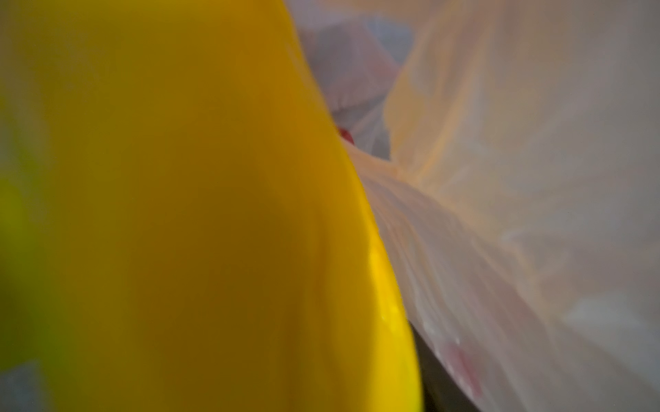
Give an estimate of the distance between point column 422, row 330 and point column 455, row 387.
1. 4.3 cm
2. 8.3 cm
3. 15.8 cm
3. 15.8 cm

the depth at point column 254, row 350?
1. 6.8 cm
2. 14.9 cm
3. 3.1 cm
1. 6.8 cm

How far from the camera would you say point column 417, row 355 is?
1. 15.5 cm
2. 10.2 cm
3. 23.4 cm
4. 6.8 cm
4. 6.8 cm

